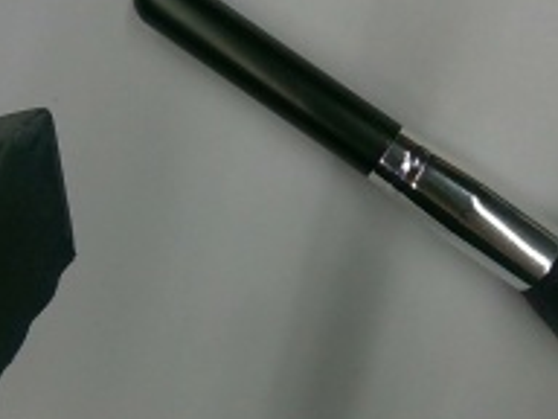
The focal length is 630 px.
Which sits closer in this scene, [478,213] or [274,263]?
[478,213]

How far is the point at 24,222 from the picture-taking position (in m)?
0.077

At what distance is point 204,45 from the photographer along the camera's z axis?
0.163 m

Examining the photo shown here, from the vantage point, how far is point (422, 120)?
0.571ft

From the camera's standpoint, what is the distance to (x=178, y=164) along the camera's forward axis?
0.183 m

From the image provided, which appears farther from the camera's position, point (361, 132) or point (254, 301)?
point (254, 301)

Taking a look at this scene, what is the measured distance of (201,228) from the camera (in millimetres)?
185

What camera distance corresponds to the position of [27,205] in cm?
7.7

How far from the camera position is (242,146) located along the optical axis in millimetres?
180

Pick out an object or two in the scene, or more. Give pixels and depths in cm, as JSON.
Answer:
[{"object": "brush", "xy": [393, 155], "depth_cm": 15.9}]

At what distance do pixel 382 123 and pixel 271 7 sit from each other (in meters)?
0.047

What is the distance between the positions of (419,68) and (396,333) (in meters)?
0.076

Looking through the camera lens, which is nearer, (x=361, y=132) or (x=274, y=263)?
(x=361, y=132)

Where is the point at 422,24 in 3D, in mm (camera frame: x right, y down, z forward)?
(40, -52, 171)

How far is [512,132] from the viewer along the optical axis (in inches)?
6.77

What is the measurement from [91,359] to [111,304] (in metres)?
0.018

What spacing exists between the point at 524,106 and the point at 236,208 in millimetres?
86

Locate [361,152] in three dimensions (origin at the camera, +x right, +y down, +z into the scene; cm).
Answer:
(2.2, -1.5, 16.1)
